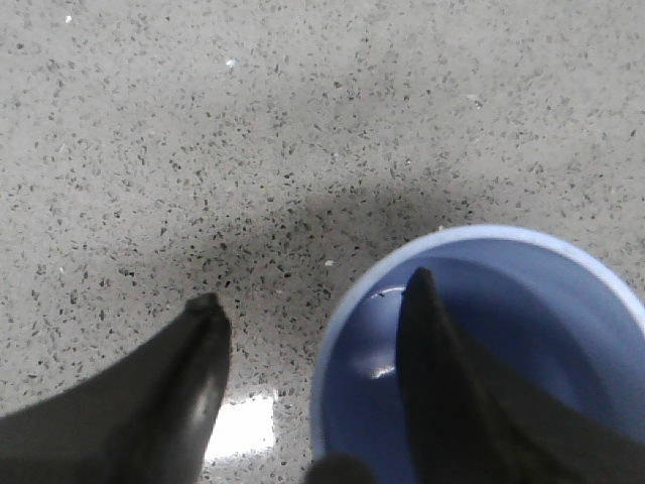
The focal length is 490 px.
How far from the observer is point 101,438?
63 mm

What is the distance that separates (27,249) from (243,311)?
0.10m

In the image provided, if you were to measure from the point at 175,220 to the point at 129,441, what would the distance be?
155 millimetres

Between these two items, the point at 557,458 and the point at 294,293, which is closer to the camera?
the point at 557,458

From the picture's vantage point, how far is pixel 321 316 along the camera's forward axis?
0.685ft

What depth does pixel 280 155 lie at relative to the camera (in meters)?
0.22

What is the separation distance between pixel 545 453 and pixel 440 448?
0.101 feet

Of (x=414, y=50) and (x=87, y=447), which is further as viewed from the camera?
(x=414, y=50)

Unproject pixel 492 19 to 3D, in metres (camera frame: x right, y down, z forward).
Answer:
(0.078, -0.092, 0.229)

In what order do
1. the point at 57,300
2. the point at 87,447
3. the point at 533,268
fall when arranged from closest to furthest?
1. the point at 87,447
2. the point at 533,268
3. the point at 57,300

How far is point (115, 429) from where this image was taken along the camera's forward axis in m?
0.07

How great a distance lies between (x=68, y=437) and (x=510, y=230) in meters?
0.09

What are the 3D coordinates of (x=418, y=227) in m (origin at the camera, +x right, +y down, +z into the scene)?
(0.041, 0.003, 0.215)

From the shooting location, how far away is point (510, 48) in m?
0.23

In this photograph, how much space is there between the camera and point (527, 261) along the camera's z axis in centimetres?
12.1

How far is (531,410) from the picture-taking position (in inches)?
2.93

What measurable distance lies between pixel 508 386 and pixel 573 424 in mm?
12

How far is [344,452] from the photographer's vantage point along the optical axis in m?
0.15

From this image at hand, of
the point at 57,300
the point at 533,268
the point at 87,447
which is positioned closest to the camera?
the point at 87,447

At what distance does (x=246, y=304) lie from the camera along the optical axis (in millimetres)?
209

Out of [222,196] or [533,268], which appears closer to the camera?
[533,268]

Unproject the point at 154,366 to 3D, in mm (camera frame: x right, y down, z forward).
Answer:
(-28, 25, 83)

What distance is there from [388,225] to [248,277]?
0.06m
